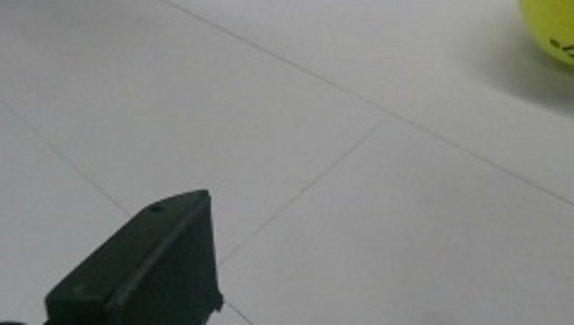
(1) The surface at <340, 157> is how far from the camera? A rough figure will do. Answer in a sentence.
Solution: The camera's distance to the surface at <340, 157> comes out to 185 mm.
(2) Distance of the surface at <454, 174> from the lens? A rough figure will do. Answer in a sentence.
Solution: Measured from the camera, the surface at <454, 174> is 170 mm away.
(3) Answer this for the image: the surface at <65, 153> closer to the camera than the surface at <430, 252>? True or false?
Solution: false
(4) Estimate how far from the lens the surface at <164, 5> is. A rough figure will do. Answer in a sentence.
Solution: From where the picture was taken, the surface at <164, 5> is about 280 mm away.
